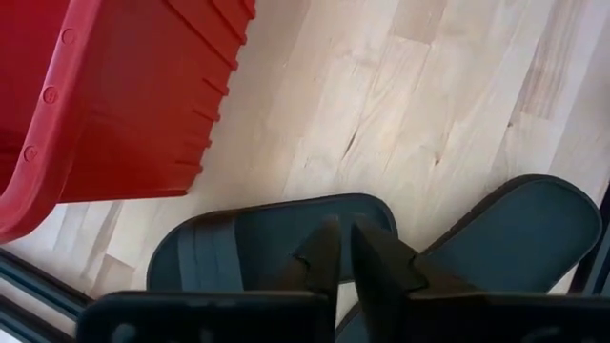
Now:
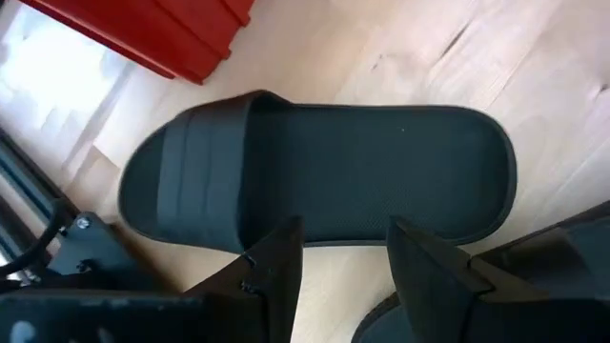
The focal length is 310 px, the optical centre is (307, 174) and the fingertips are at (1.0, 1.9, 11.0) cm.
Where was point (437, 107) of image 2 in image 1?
[347, 195]
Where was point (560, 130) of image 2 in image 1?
[421, 190]
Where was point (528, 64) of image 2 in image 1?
[396, 152]
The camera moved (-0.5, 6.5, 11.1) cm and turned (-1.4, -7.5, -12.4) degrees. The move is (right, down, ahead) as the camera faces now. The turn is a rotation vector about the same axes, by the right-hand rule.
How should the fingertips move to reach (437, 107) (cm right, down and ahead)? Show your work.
Same point in image 1: (347, 195)
Lens distortion: small
Without the rotation = (347, 195) rotated by (1.4, 7.5, 12.4) degrees = (384, 201)
Disparity in y = 201 - 107 = 94 px
Pixels from centre = 201 - 174 = 27 px
Depth = (focal length · move down - pixels from centre · move ahead) / disparity = (310 · 6.5 - 27 · 11.1) / 94 = (2015 - 299.7) / 94 = 1715.3 / 94 = 18.2 cm
Right of the camera = (x - centre x) · depth / focal length = (437 - 307) · 18.2 / 310 = 7.6 cm
Down from the camera = (y - centre y) · depth / focal length = (107 - 174) · 18.2 / 310 = -3.9 cm
Offset = (right, down, depth) - fingertips = (7.6, -3.9, 18.2) - (1.0, 1.9, 11.0) = (6.6, -5.8, 7.2) cm
Would the fingertips close on that exact spot? no
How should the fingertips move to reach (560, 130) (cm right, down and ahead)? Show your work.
Same point in image 1: (421, 190)
Lens distortion: small
Without the rotation = (421, 190) rotated by (1.4, 7.5, 12.4) degrees = (463, 213)
Disparity in x = 463 - 560 = -97 px
Pixels from centre = 463 - 307 = 156 px
Depth = (focal length · move right - pixels from centre · move ahead) / disparity = (310 · (-0.5) - 156 · 11.1) / (-97) = (-155 - 1731.6) / (-97) = -1886.6 / (-97) = 19.4 cm
Right of the camera ≈ 16.1 cm
Down from the camera ≈ -2.8 cm
Offset = (right, down, depth) - fingertips = (16.1, -2.8, 19.4) - (1.0, 1.9, 11.0) = (15.1, -4.7, 8.4) cm
Would the fingertips close on that exact spot? no
